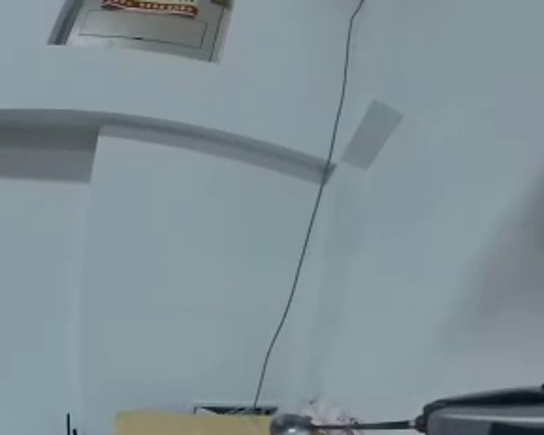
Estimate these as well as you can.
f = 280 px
- the spot at pixel (83, 121) range from camera: 0.71 metres
- camera-to-spot at pixel (326, 313) distance: 0.83 metres
- distance between the spot at pixel (326, 313) and the spot at pixel (511, 371): 0.54 metres
- camera proximity the spot at pixel (511, 371) vs the spot at pixel (23, 386): the spot at pixel (511, 371)
- distance the spot at pixel (40, 87) to the spot at pixel (83, 121): 0.15 metres
- distance from camera to the spot at pixel (224, 93): 0.78 metres
- depth at the spot at pixel (40, 87): 0.63 metres
